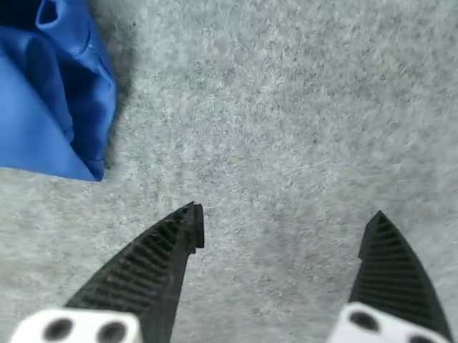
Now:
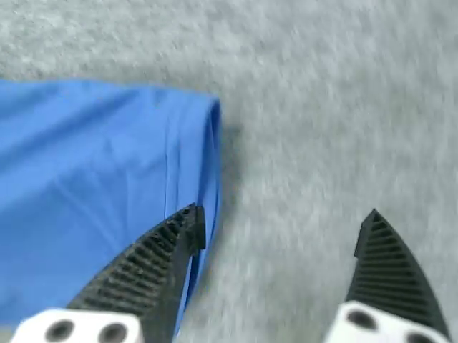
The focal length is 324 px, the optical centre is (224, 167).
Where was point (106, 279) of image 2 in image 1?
on the gripper
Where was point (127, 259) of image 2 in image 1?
on the gripper
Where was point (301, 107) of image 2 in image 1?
out of view
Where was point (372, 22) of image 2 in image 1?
out of view
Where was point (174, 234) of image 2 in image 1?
on the gripper
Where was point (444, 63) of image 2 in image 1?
out of view
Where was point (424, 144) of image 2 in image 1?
[386, 18]
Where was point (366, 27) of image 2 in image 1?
out of view
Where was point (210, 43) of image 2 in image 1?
out of view
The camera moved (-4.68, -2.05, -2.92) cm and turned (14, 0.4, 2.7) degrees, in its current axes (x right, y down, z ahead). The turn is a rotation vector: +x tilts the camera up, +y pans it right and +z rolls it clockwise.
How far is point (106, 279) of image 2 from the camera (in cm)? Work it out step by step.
Same point in image 1: it moves with the camera, so can't triangulate
Depth by eye ≈ 9.0 cm
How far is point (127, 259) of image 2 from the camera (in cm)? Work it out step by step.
Same point in image 1: it moves with the camera, so can't triangulate
Depth by eye ≈ 9.8 cm
